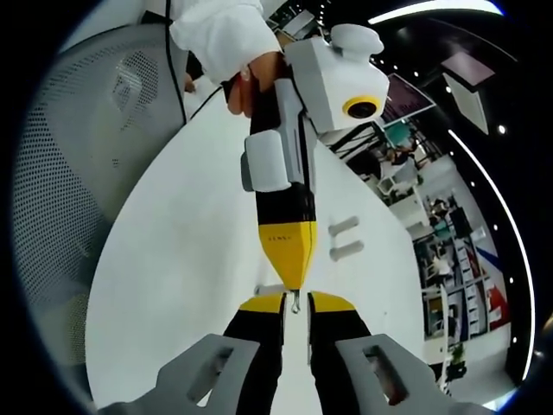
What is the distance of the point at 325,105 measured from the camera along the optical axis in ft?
0.35

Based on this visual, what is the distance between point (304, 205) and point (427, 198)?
602.0 centimetres

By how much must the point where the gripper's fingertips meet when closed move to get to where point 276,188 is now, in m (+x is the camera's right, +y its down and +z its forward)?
(-0.010, -0.073, -0.036)

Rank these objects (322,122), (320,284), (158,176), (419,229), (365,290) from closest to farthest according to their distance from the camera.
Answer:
(322,122)
(158,176)
(320,284)
(365,290)
(419,229)

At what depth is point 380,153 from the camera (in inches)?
84.21

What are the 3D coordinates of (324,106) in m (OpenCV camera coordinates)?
(0.025, -0.072, 0.109)

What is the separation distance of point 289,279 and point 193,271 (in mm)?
127

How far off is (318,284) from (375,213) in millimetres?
447

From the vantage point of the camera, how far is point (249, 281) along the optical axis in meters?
0.21

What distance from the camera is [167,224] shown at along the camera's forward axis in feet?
0.57

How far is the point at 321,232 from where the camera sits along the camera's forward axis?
35.5 centimetres

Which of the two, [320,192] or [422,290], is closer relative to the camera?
[320,192]

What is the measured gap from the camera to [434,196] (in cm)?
423.8

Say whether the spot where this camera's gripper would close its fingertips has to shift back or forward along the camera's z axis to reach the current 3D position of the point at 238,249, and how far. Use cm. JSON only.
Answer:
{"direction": "forward", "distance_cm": 9.8}

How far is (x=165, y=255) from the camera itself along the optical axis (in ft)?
0.52

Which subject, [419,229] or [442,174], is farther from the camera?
[442,174]

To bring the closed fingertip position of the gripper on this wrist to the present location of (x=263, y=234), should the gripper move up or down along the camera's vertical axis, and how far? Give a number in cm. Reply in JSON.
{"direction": "up", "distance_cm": 4.9}

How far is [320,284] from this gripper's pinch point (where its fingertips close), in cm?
18.4

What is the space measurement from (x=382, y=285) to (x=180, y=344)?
501 millimetres

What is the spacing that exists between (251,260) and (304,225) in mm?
155

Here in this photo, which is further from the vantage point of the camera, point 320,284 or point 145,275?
point 320,284

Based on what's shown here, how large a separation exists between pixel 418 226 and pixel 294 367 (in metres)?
4.09

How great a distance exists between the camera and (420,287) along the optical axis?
764mm

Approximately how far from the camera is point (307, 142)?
13.4 cm

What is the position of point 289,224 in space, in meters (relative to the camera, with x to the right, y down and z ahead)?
(0.000, 0.007, 0.097)

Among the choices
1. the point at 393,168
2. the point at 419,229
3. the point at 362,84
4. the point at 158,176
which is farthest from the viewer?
the point at 419,229

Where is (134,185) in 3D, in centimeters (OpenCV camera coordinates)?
(-20.2, -3.4, 17.5)
